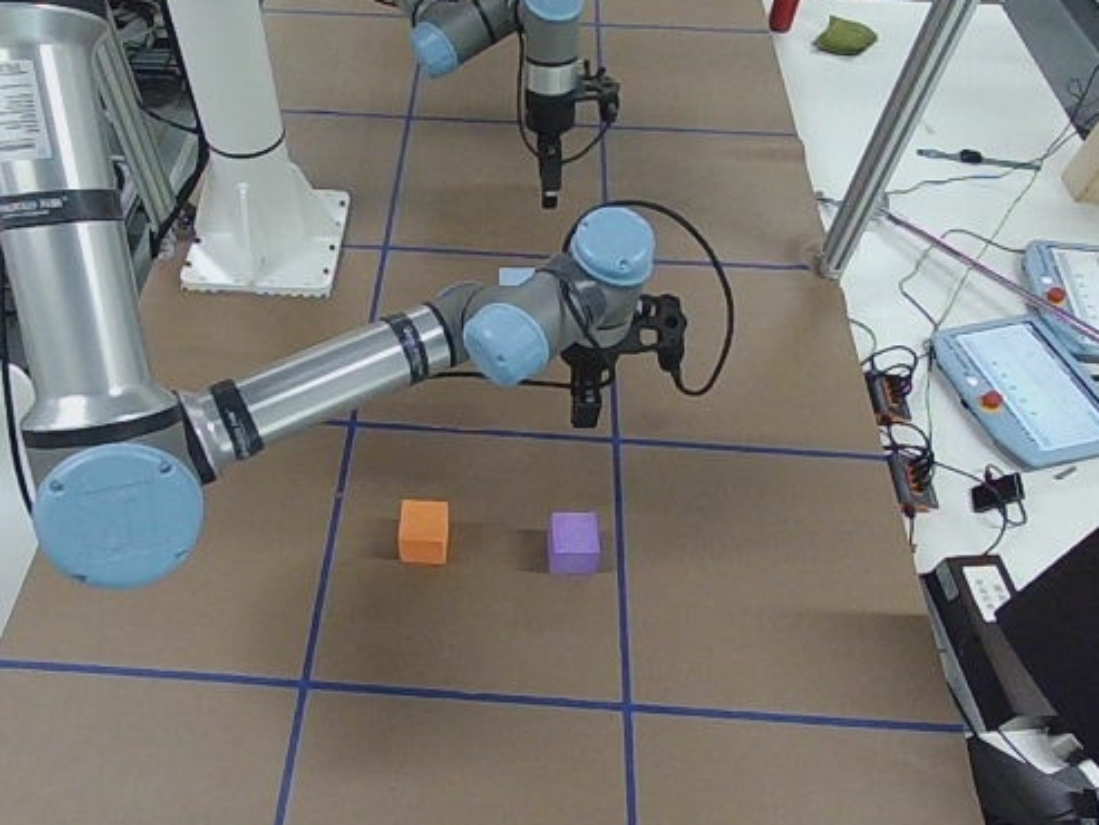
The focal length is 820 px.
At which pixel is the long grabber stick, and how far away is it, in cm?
(910, 228), 165.1 cm
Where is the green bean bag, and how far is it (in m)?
(841, 34), 2.039 m
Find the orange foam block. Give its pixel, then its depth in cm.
(424, 525), 107.6 cm
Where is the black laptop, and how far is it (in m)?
(1093, 634), 0.877 m
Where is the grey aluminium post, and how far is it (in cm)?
(921, 88), 113.8 cm
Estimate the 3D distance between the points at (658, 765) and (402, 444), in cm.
56.0
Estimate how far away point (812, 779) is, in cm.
95.4
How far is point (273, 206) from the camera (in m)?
1.358
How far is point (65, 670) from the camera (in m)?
1.030
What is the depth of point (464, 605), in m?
1.080
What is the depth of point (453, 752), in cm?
97.2
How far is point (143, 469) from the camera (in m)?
0.596
